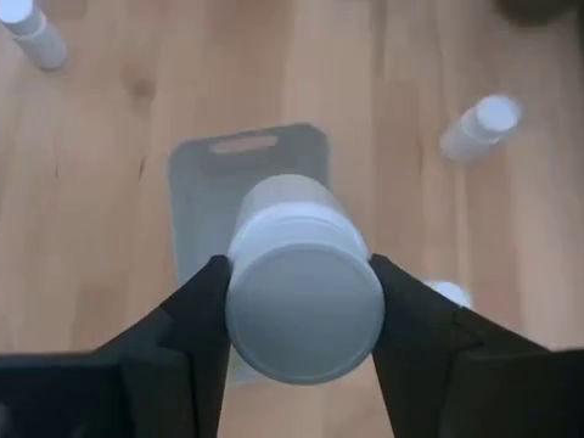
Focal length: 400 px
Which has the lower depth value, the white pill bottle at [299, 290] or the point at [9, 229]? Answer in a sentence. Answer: The white pill bottle at [299, 290] and the point at [9, 229] differ in depth, and the closer of them is the white pill bottle at [299, 290].
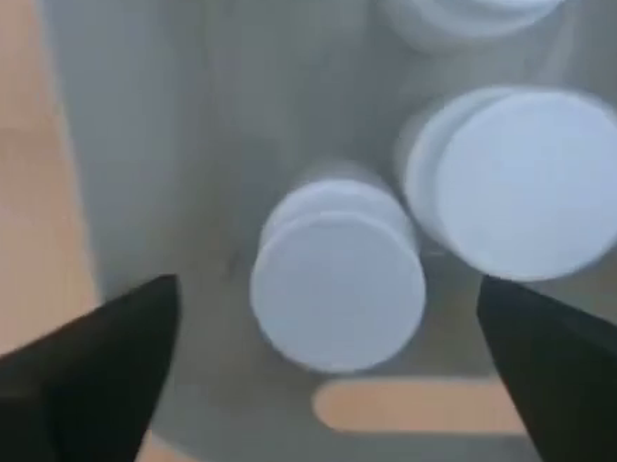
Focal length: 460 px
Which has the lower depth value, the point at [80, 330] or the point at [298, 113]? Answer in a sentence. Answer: The point at [80, 330] and the point at [298, 113] differ in depth, and the closer of them is the point at [80, 330].
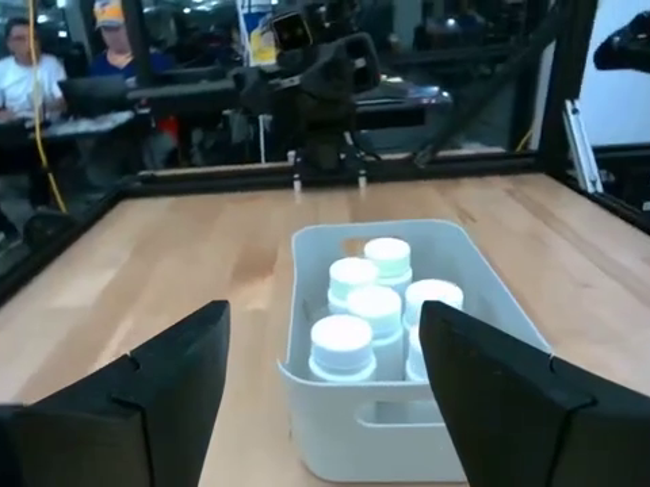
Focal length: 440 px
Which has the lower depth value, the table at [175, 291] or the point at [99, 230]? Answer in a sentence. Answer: The table at [175, 291] and the point at [99, 230] differ in depth, and the closer of them is the table at [175, 291].
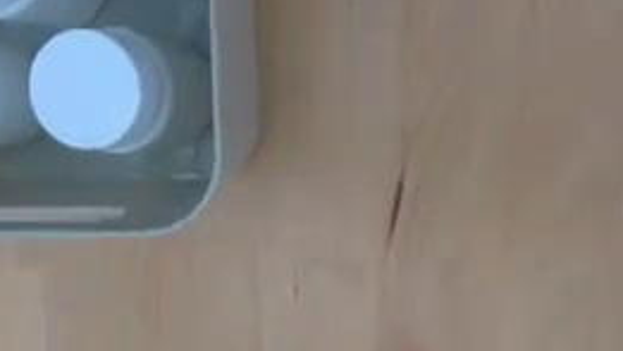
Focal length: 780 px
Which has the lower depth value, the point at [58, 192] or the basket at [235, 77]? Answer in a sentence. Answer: The point at [58, 192] and the basket at [235, 77] differ in depth, and the closer of them is the basket at [235, 77].
